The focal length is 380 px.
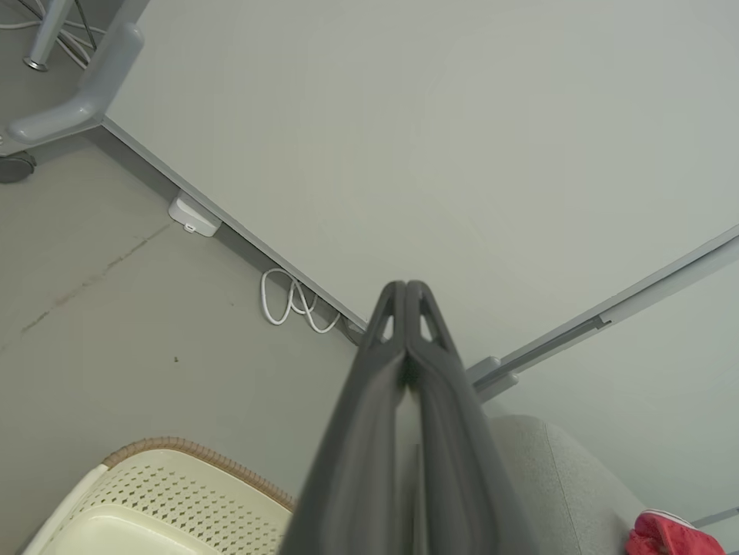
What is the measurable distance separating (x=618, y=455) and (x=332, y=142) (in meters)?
1.226

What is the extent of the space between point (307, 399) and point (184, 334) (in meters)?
0.255

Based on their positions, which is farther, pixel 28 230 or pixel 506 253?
pixel 506 253

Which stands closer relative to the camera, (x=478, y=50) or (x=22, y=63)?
(x=478, y=50)

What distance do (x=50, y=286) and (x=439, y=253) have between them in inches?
24.61

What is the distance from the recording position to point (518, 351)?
2.929 feet

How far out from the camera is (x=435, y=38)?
554 millimetres

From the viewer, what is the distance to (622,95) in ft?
1.816

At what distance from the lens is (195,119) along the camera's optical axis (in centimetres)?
68.1

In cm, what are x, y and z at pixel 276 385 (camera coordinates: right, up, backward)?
(-16.9, -19.9, -72.8)

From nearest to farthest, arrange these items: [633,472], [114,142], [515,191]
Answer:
[515,191], [114,142], [633,472]

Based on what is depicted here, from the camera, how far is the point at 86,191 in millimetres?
685

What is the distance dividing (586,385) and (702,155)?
0.609 metres

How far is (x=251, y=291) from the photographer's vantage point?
0.819 meters

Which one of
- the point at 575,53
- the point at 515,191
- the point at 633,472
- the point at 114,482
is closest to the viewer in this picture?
the point at 114,482

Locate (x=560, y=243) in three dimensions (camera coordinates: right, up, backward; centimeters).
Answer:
(38.5, 6.9, -71.6)

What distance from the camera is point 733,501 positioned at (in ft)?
3.833

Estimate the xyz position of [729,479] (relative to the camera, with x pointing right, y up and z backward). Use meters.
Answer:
(1.208, -0.688, -1.097)

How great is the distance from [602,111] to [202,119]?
2.253 ft

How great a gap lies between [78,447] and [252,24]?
0.623 metres

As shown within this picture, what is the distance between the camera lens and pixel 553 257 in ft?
2.414

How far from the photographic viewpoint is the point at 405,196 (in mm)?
707

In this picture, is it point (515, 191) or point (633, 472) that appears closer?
point (515, 191)
